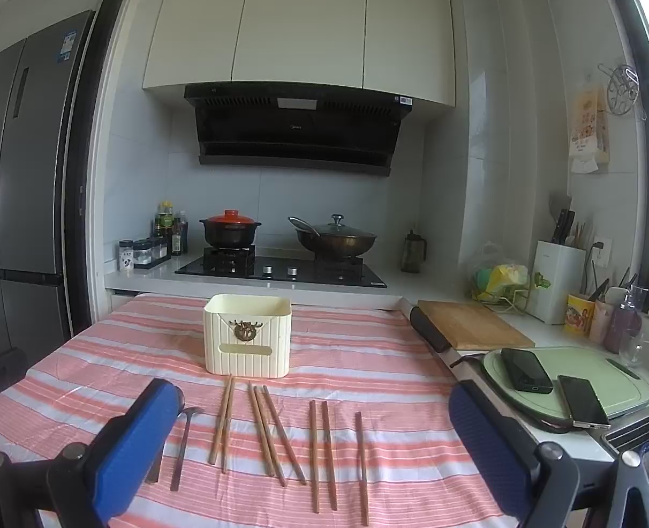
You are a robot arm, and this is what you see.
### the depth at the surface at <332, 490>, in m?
about 0.328 metres

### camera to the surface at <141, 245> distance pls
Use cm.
about 110.7 centimetres

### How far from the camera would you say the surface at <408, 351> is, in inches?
about 29.8 inches

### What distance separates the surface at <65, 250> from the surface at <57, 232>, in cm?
about 7.8 centimetres

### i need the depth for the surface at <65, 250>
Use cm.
about 88.4 centimetres

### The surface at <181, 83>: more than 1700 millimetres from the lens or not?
no

